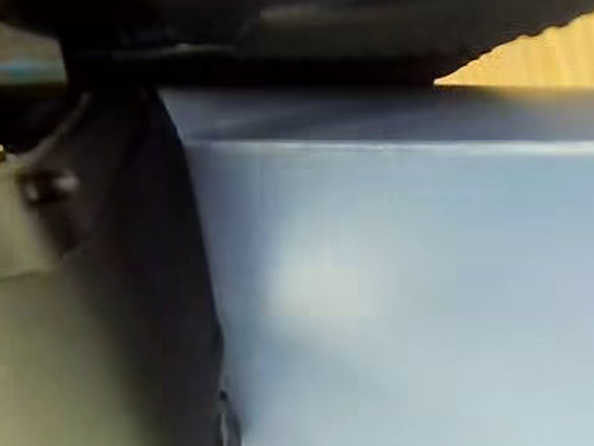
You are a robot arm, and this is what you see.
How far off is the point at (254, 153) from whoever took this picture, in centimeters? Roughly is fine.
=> Roughly 7 cm.
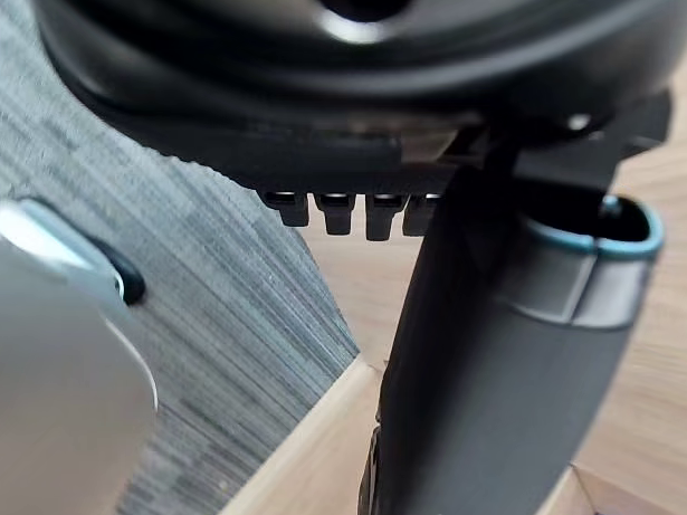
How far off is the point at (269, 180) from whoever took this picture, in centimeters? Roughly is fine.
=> Roughly 8 cm.
